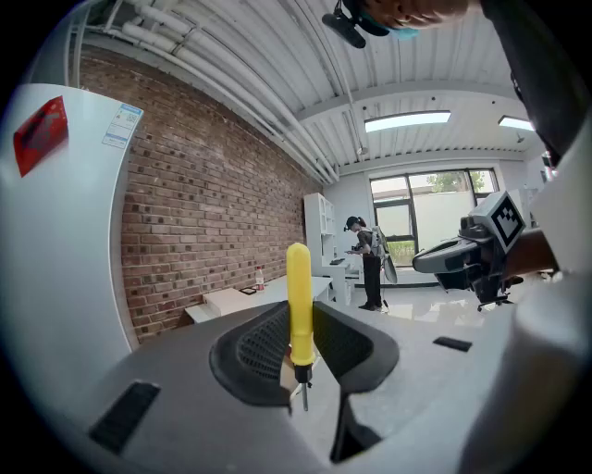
Report the depth value at the yellow screwdriver at (x=300, y=305). [m] No need to be exact.
about 0.1 m
Report the depth value at the spot at (x=382, y=181). [m] No need to be exact.
about 2.9 m
Report the depth value at the spot at (x=413, y=280). [m] No need to be exact.
about 2.4 m
Report the depth value at the spot at (x=283, y=265). [m] No need to be exact.
about 1.7 m
Report the depth value at the spot at (x=276, y=220). [m] No need to be exact.
about 1.7 m
Report the depth value at the spot at (x=347, y=150). [m] No need to be exact.
about 2.5 m
how far away is the spot at (x=380, y=255) from the camera in this shot
[m] No need to be exact.
about 1.8 m
